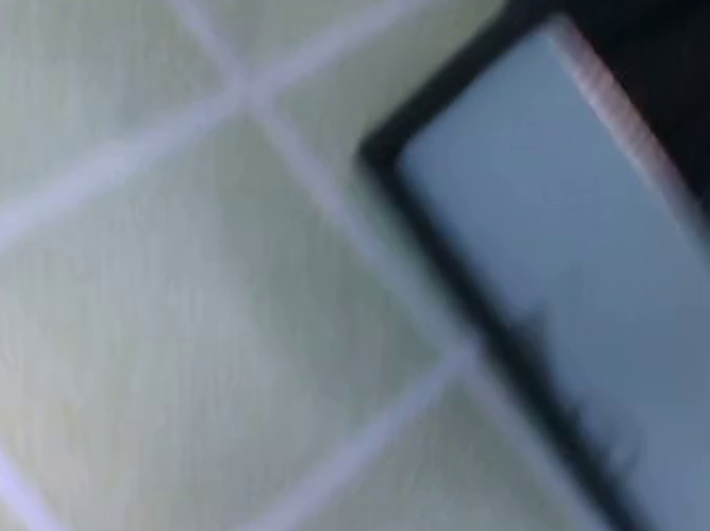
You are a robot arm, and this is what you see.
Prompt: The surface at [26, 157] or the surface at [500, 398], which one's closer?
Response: surface at [26, 157]

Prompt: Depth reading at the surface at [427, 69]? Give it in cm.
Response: 15.9

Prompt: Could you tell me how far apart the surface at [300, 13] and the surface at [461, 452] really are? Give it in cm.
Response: 5.5

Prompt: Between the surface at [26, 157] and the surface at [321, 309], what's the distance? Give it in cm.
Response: 3.5

